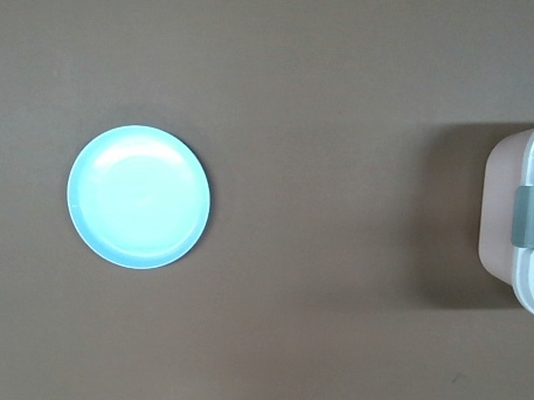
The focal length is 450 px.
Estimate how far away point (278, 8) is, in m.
0.562
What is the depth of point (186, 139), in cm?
59.2
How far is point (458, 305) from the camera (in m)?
0.649
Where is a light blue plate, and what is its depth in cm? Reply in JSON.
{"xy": [138, 187], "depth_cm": 59.7}
